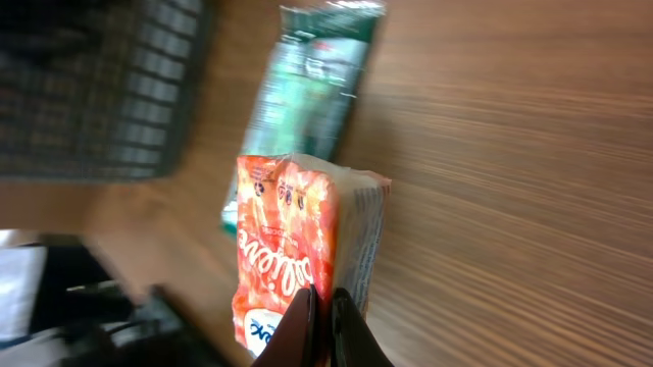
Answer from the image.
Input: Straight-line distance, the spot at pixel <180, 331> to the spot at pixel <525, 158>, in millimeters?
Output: 450mm
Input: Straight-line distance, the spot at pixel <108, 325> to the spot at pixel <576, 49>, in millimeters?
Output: 526mm
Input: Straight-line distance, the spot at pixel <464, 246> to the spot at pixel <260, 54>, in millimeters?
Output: 365mm
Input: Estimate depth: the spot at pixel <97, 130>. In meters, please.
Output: 0.449m
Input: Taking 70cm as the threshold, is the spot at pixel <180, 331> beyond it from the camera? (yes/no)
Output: no
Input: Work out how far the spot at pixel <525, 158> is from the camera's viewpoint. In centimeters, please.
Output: 24.4cm
